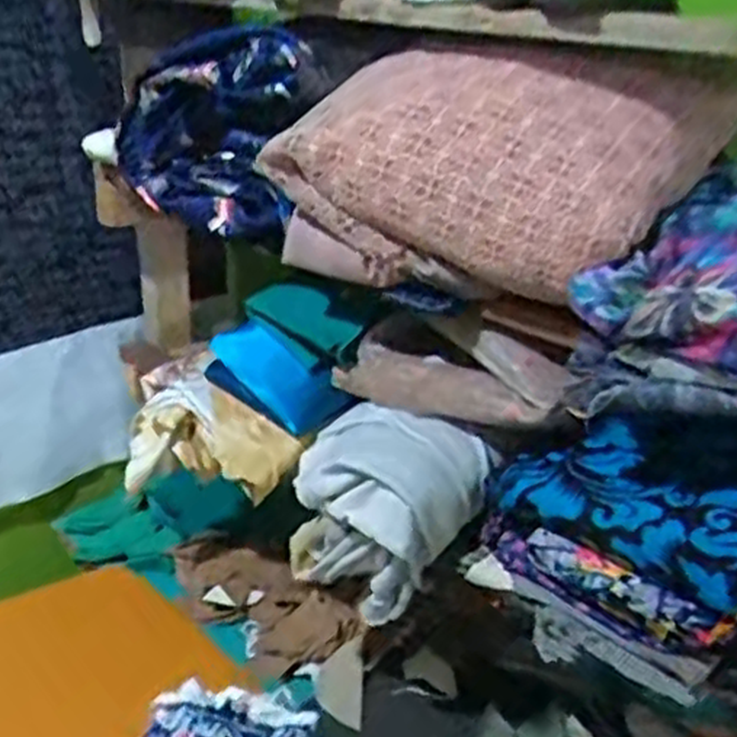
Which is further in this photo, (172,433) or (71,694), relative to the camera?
(172,433)

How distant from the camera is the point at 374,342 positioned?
2.743 feet

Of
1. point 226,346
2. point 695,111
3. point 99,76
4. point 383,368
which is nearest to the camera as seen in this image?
point 695,111

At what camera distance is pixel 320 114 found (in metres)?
0.756

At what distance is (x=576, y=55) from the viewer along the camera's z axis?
68.4 cm

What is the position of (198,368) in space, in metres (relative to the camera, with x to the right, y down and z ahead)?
(-0.192, 0.000, 0.961)

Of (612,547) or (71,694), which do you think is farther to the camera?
(71,694)

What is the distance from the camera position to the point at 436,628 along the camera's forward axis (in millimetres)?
998

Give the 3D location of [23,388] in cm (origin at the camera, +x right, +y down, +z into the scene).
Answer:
(-47.7, 2.8, 117.1)

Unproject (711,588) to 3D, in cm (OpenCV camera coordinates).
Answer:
(23.6, 15.1, 59.6)

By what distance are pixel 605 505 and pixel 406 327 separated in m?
0.254

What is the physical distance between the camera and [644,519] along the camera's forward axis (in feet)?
2.027

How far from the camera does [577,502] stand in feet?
2.131

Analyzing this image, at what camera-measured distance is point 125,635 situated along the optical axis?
86.0 cm

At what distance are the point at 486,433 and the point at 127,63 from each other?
71.8 centimetres

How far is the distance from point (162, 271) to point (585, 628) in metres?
0.835

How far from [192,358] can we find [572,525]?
0.488 metres

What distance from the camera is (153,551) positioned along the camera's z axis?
3.778 feet

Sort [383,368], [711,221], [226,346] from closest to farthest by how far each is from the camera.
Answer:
[711,221]
[383,368]
[226,346]

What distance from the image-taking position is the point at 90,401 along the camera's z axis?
1.255m

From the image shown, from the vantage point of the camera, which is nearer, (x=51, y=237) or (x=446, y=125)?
(x=446, y=125)

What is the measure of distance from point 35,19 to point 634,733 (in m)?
1.103

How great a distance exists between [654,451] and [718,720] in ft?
1.334
